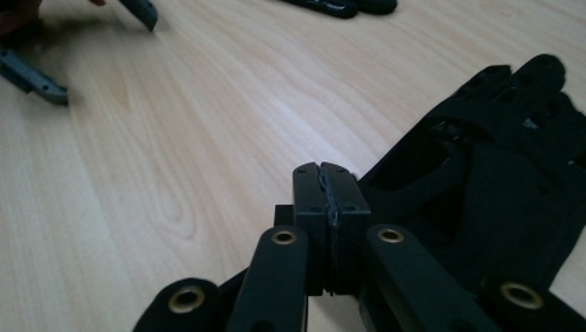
Please determine whether the black fabric glove at pixel (498, 172) is closer to the camera than point (201, 54). Return a boolean.
true

Please determine whether point (216, 201) is closer to the camera than point (324, 57). Return a boolean.
true

Please determine whether point (362, 17) is closer to the camera than point (249, 165). Return a boolean.
false

how far point (201, 54) from the black fabric glove at pixel (498, 172)
Give it in millimetres.
Roughly 220 mm.

How far off is point (376, 104) from whoever took this picture? Give it in millimetres.
205 mm or so.

How much distance separates the camera from point (176, 122)? Give it in millimetres.
Roughly 204 mm.

